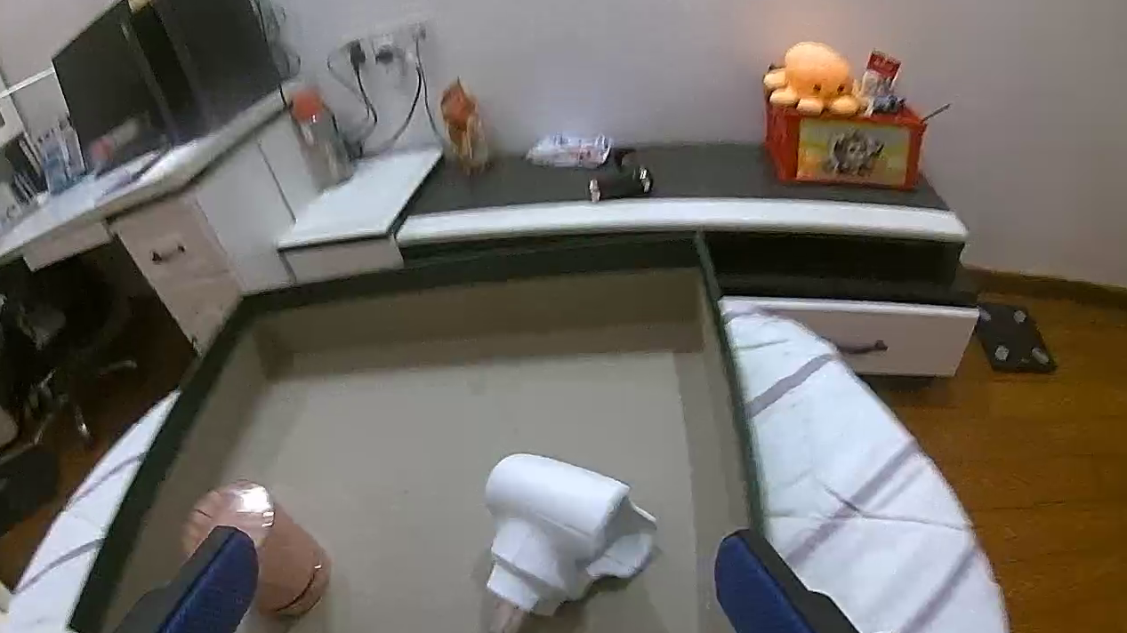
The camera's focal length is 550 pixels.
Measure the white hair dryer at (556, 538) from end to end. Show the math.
Actual size ≈ 5.7 cm
Opposite edges: (514, 454), (586, 596)
Size in pixels = √((586 - 514)² + (596 - 454)²) = 159 px
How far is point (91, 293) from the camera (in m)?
1.557
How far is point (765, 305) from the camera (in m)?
0.914
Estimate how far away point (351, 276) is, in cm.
30.5
